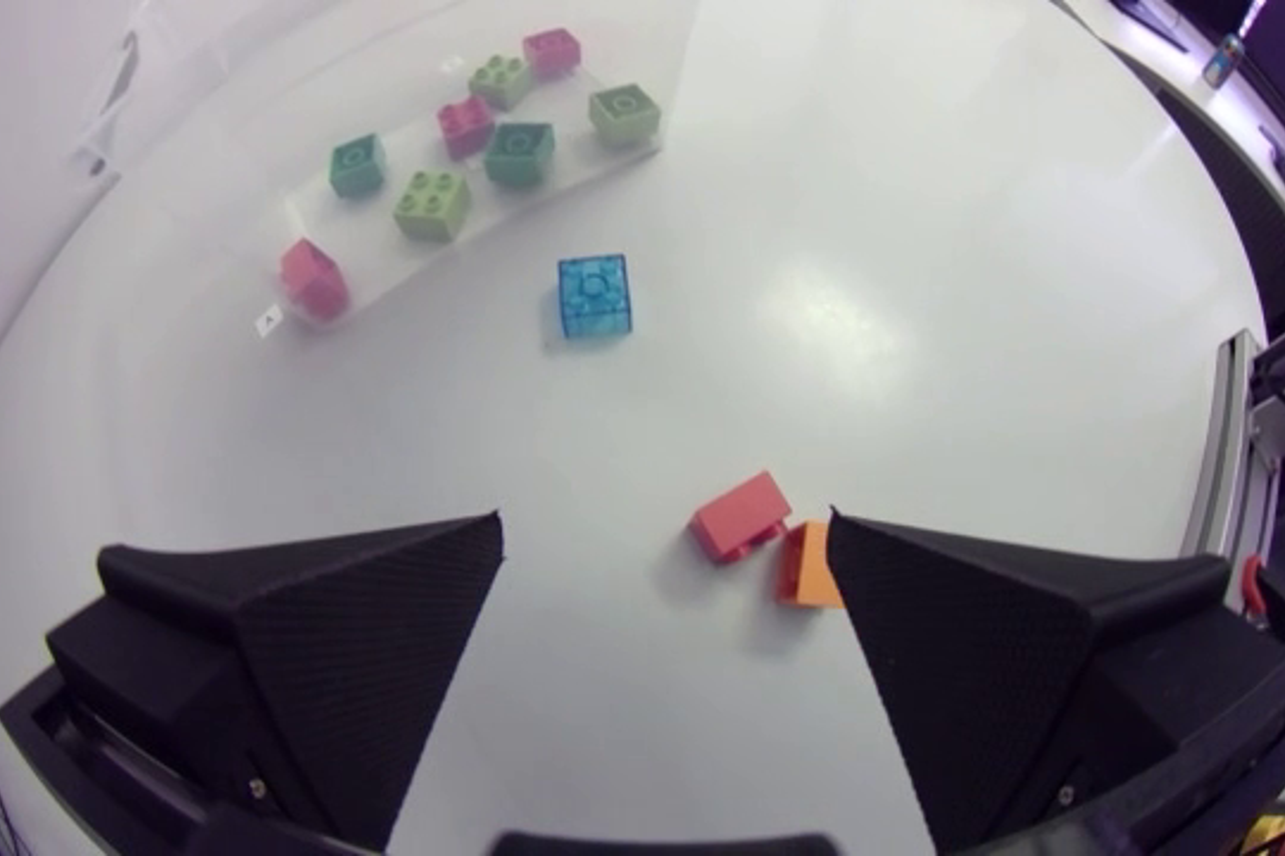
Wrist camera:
Check whether the width of the blue brick at (593, 277) is under 13 mm. Format: JSON

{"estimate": false}

